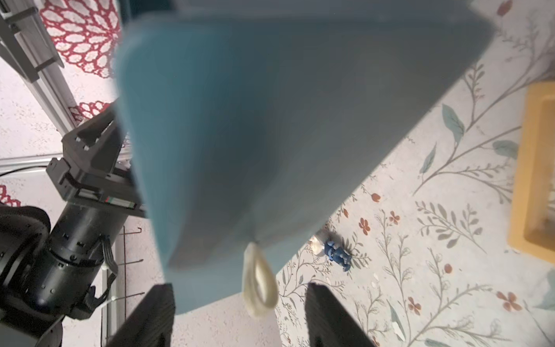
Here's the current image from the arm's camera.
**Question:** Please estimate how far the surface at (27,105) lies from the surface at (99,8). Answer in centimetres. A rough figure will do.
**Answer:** Around 29cm, point to point.

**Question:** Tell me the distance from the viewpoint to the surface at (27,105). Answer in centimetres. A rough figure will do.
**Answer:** Roughly 46cm from the viewpoint.

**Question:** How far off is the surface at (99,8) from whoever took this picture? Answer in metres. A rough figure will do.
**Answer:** 0.35m.

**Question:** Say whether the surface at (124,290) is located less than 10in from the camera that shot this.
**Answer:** No

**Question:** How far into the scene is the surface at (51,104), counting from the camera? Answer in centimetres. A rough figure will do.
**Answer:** About 44cm.

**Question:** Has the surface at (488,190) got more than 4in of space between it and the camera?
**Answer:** Yes

